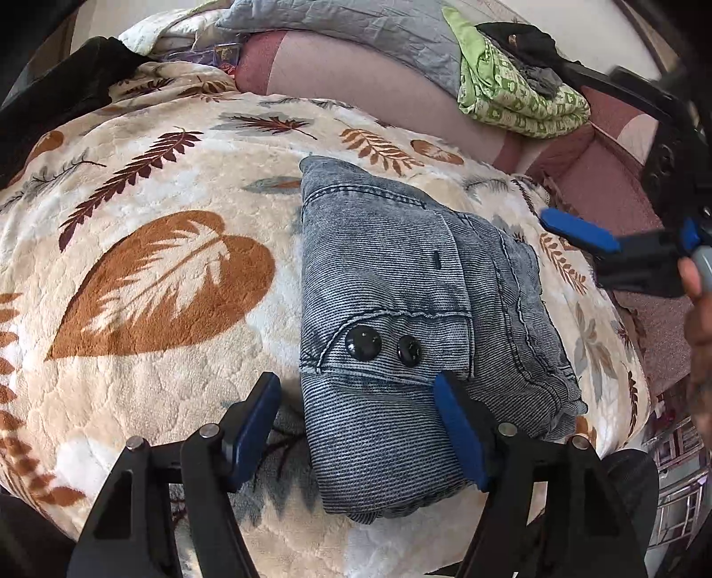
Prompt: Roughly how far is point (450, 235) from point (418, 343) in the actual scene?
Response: 7.7 centimeters

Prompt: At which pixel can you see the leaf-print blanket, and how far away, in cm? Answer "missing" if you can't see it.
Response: (156, 276), 13.0 centimeters

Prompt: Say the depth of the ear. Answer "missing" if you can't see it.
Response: missing

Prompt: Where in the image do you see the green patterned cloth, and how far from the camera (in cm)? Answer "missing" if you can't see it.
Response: (512, 98), 39.3 centimeters

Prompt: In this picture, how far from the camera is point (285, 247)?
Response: 18.1 centimeters

